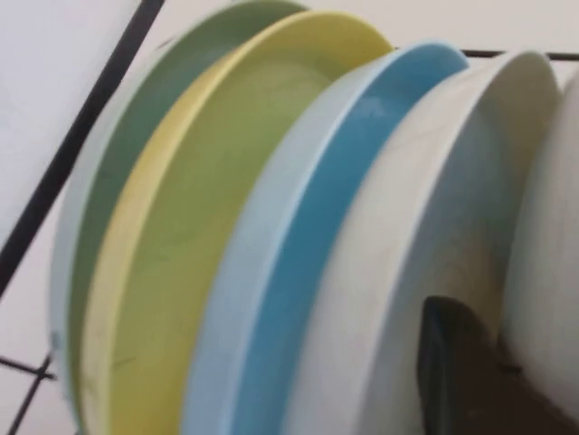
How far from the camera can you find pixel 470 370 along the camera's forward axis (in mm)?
82

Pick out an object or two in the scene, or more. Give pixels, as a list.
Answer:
- cream plate (434,208)

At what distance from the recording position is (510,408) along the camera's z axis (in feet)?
0.234

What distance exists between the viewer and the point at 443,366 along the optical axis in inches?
3.31

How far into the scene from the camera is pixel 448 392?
76 mm

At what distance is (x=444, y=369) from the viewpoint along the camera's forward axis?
0.083 m

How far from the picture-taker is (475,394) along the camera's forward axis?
0.242 feet
